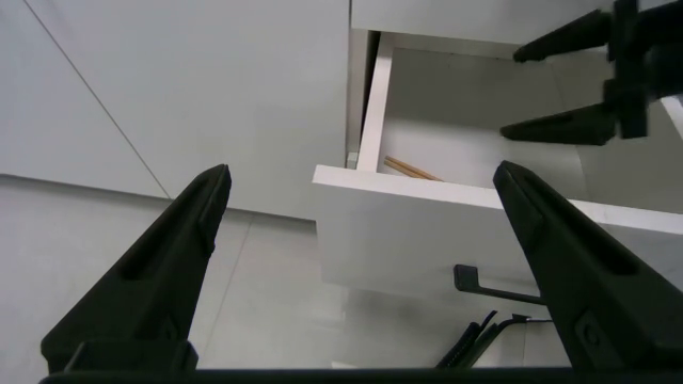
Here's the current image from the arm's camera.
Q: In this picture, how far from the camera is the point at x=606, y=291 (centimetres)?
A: Its depth is about 7.5cm.
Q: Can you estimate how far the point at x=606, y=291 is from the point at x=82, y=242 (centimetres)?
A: About 98.5cm.
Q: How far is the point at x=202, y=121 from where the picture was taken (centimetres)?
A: Maybe 50.6cm.
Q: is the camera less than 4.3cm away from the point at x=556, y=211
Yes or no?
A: No
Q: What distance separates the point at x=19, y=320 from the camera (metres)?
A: Its depth is about 0.708m.
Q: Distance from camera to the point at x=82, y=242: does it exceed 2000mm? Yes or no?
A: No
